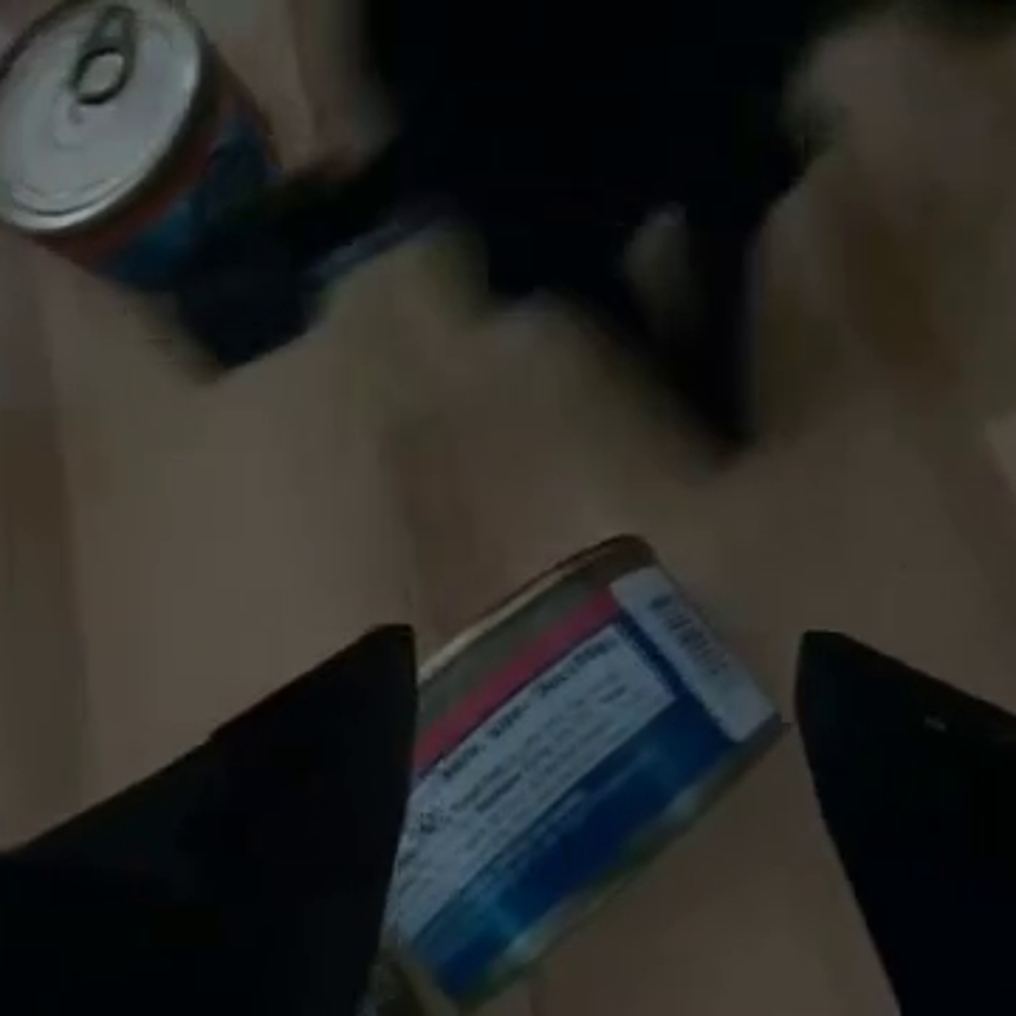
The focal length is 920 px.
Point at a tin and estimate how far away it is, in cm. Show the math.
Location: (599, 715)
Opposite edges: (440, 653), (632, 871)
Span in pixels = √((632 - 440)² + (871 - 653)²) = 290 px
Real span ≈ 4.4 cm
Distance from the camera = focal length · real span / span in pixels = 920 · 4.4 / 290 = 14.0 cm
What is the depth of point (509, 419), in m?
0.24
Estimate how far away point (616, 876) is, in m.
0.14
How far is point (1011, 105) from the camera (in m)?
0.22
